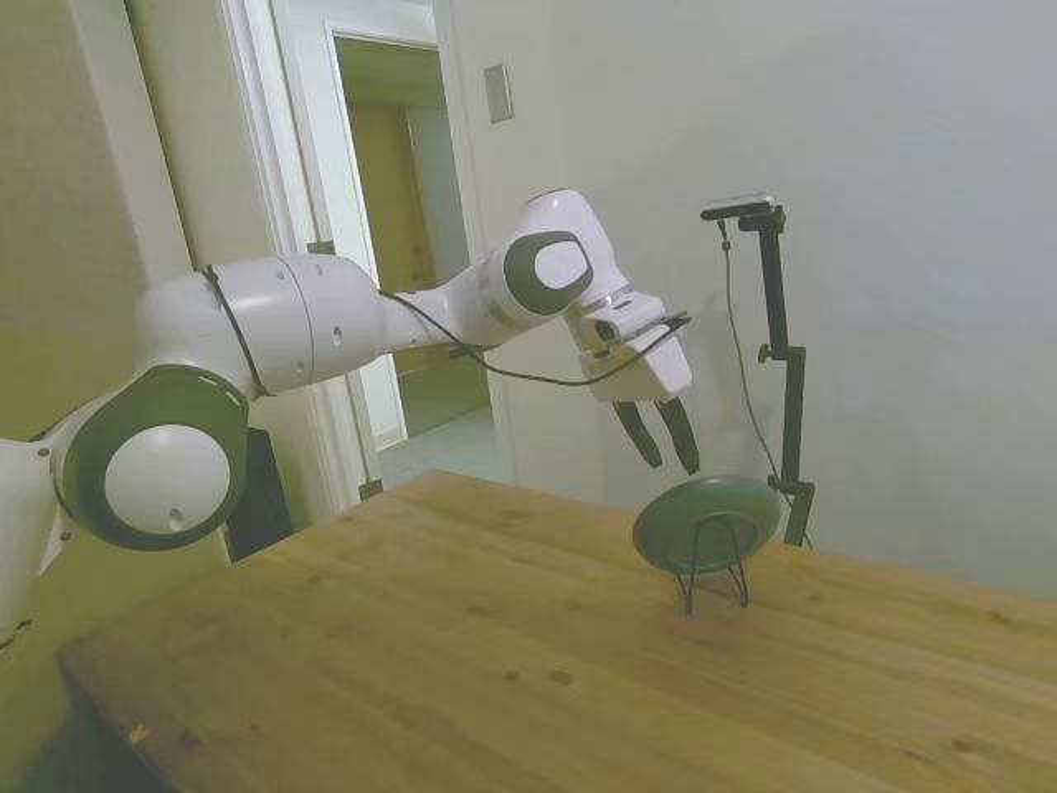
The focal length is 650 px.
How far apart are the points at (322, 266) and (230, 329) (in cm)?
8.9
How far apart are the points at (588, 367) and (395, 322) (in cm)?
27.0
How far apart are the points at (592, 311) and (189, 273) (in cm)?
39.8
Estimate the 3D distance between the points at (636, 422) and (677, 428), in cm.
9.6
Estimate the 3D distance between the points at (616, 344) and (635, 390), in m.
0.067
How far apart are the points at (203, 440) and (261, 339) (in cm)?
9.9
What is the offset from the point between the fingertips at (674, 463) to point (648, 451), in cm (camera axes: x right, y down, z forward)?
-2.6, -1.1, 3.4
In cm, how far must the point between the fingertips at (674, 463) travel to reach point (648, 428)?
5.9
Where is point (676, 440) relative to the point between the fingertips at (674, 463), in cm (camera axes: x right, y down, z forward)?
-1.2, -3.2, -6.0
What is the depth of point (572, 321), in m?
0.736
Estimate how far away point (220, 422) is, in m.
0.426
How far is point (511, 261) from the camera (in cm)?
64.3
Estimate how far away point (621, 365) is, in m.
0.744
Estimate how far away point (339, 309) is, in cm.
51.1
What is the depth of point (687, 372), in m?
0.676
